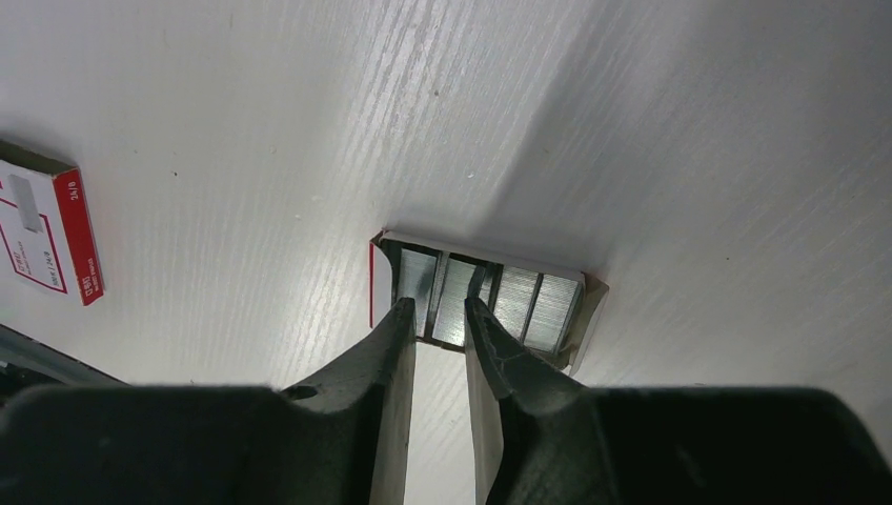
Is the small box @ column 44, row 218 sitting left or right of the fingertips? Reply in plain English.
Aligning the TCP with the small box @ column 44, row 218 requires a shift to the left.
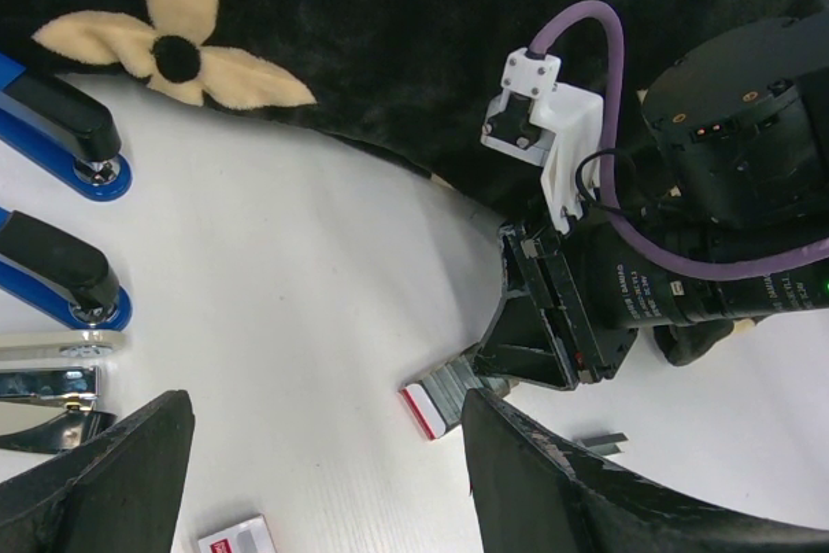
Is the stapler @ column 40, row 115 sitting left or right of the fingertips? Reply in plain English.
Aligning the TCP with the stapler @ column 40, row 115 requires a shift to the left.
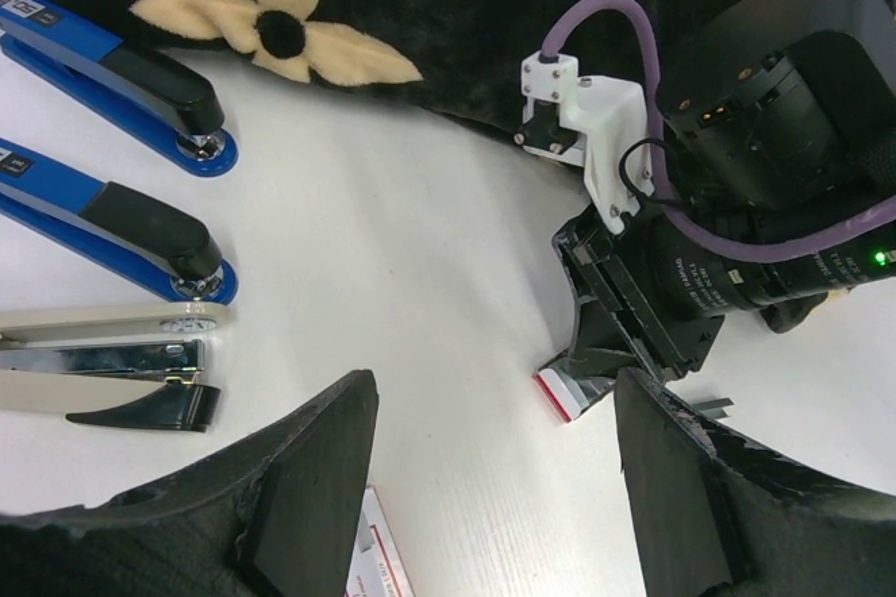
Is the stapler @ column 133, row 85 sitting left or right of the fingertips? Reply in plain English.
Aligning the TCP with the stapler @ column 133, row 85 requires a shift to the left.
